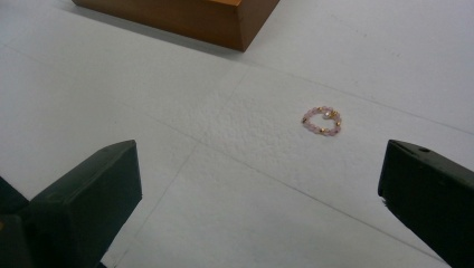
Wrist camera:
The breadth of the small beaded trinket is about 0.029m.
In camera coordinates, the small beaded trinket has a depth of 0.193m.
